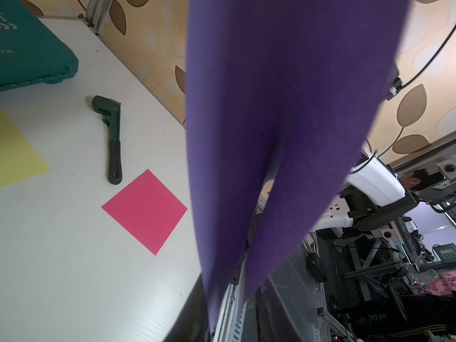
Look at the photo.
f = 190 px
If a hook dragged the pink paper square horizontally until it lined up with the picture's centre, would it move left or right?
right

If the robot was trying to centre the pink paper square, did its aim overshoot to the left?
no

